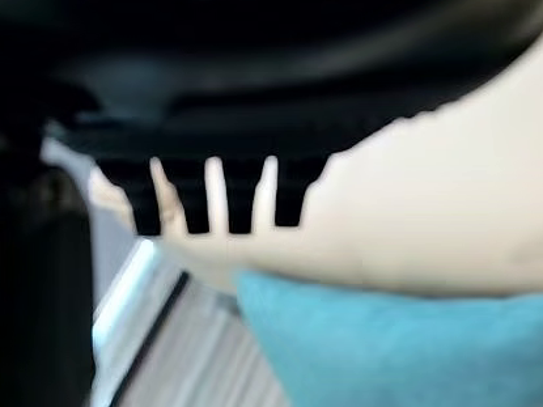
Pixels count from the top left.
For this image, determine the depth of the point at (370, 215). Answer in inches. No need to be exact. about 15in
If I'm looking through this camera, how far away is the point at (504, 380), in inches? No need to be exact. about 11in
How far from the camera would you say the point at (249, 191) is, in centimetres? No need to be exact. about 11cm
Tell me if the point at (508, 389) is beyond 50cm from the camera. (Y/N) N
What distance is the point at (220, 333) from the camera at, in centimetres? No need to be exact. about 105cm
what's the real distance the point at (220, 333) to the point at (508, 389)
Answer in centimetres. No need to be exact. about 86cm
